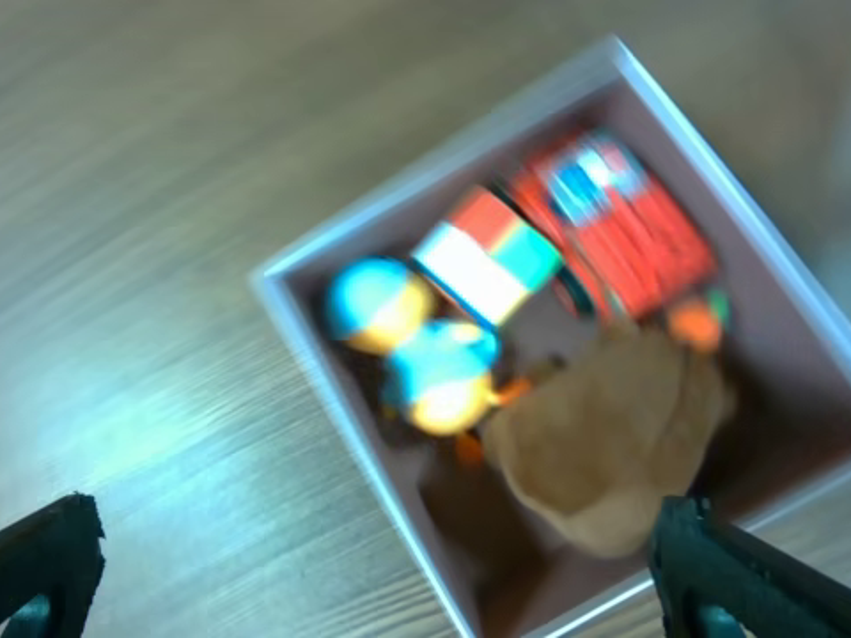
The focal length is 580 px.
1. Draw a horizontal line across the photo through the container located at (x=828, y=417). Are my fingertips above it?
No
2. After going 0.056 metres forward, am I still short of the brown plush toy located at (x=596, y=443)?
Yes
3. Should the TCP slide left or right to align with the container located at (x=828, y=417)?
Right
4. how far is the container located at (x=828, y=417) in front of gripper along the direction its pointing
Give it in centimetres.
Roughly 14.2 centimetres
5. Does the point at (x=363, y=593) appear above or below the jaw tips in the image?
Below
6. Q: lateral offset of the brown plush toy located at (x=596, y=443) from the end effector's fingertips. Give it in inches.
Right by 3.7 inches
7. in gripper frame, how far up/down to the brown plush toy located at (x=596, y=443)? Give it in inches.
Down by 3.4 inches
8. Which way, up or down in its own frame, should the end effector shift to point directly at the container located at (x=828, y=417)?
Down
